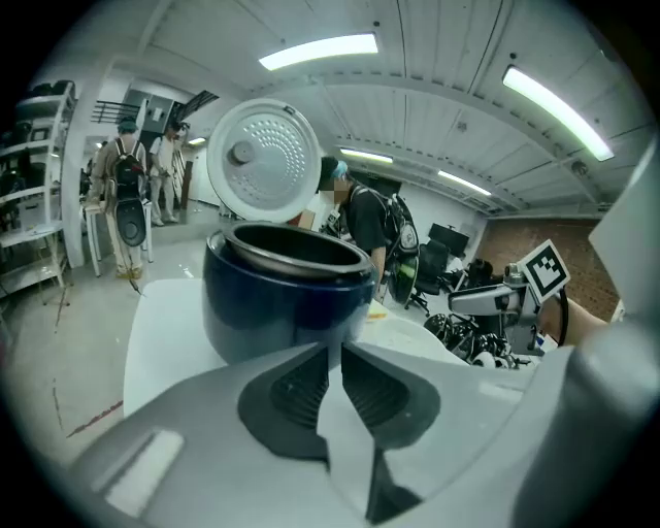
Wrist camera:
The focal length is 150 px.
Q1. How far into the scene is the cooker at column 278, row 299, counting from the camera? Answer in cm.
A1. Approximately 14 centimetres

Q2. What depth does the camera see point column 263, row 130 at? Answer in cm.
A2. Approximately 23 centimetres

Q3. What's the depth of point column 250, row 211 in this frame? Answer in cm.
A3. Approximately 28 centimetres

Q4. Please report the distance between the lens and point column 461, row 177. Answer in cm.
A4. Approximately 244 centimetres

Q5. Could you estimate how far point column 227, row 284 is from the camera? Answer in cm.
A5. Approximately 14 centimetres

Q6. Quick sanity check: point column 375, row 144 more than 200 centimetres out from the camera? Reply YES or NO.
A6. YES

